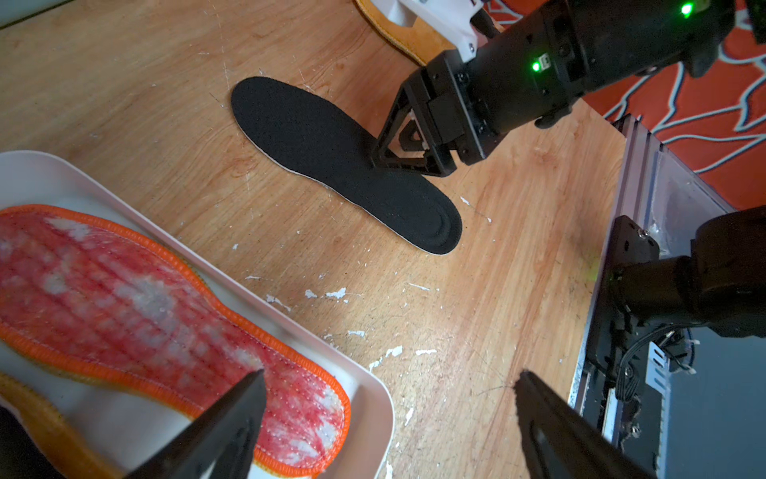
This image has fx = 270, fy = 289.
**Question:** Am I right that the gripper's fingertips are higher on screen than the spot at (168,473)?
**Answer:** Yes.

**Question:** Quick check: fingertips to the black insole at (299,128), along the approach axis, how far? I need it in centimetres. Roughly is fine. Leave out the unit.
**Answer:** 19

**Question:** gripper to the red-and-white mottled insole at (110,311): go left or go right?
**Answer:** left

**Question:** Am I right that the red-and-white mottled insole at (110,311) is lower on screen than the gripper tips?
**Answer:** No.

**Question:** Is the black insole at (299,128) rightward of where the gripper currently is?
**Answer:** No.

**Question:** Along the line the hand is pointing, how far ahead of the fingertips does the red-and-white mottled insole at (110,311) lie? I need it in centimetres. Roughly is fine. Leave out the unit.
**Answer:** 5

